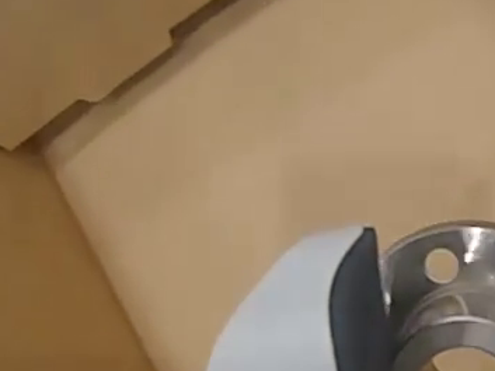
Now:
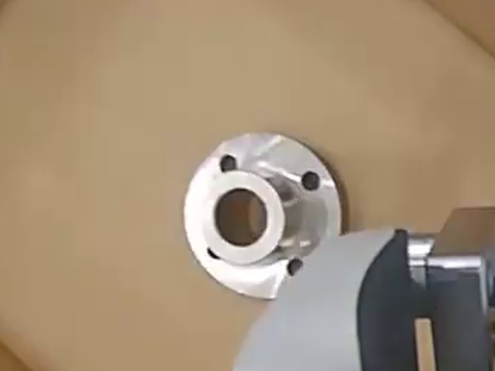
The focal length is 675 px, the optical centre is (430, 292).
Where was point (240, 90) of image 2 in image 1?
[486, 181]
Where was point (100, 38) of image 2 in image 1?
[358, 72]
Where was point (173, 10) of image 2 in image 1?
[447, 74]
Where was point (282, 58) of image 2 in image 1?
out of view
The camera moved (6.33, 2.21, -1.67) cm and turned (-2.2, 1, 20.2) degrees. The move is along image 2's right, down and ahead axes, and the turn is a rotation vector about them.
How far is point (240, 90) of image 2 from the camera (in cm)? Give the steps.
Match in image 1: (486, 181)
Lens distortion: small
With the camera's turn undone = (486, 181) rotated by (2.2, -1, -20.2) degrees = (428, 144)
Parallax in x = 428 - 240 = 188 px
Pixels from centre = 428 - 430 = -2 px
Depth = (focal length · move right - pixels from centre · move ahead) / parallax = (675 · 6.33 - (-2) · (-1.67)) / 188 = (4272.75 - 3.34) / 188 = 4269.41 / 188 = 22.7 cm
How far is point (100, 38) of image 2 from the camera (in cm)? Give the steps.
Match in image 1: (358, 72)
Lens distortion: too large to triangulate
Estimated depth ≈ 22.8 cm
